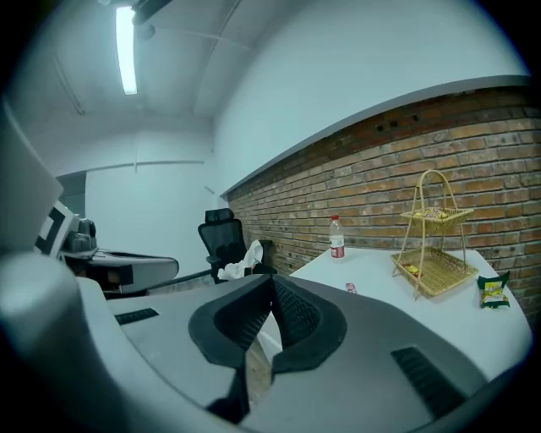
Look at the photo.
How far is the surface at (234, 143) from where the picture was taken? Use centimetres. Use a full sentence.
From the lens, the surface at (234, 143) is about 140.8cm away.
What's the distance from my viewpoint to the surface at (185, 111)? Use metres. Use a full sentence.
The surface at (185, 111) has a depth from the camera of 1.767m.
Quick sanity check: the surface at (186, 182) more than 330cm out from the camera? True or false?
False
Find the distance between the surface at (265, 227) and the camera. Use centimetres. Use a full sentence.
The range from the camera to the surface at (265, 227) is 134.8cm.
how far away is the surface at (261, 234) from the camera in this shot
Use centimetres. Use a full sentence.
The camera is separated from the surface at (261, 234) by 143.0cm.
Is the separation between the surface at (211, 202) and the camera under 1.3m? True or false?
False
